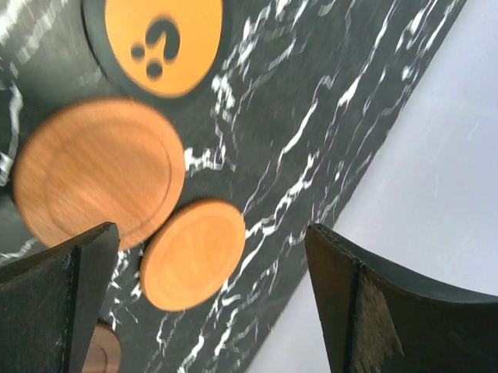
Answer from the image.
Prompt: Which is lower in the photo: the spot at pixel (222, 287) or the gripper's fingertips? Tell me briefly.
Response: In the photo, the spot at pixel (222, 287) appears lower than the gripper's fingertips.

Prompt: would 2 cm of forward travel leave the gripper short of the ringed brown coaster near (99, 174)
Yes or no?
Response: yes

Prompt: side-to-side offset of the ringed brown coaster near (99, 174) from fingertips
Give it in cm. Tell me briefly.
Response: Just about 5.7 cm left.

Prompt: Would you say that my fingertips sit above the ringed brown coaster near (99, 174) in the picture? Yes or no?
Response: No.

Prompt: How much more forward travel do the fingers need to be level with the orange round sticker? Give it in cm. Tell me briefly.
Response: 8.8 cm or so.

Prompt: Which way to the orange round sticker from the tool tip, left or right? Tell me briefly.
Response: Confirmed: left.

